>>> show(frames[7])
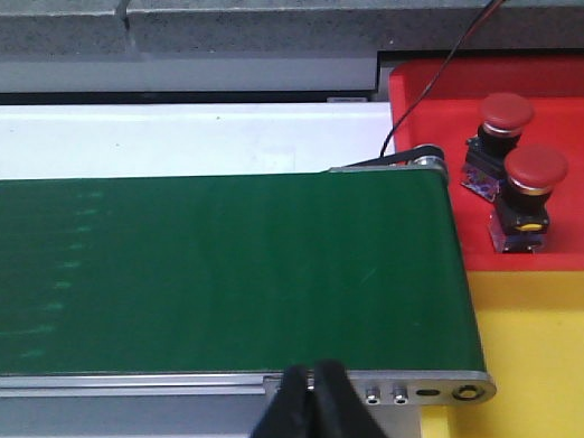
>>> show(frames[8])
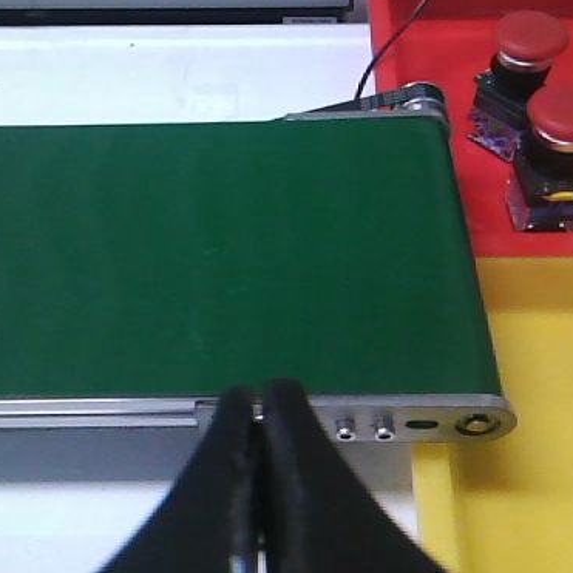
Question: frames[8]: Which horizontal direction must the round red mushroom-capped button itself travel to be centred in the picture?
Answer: Left.

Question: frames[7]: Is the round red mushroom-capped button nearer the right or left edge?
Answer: Right.

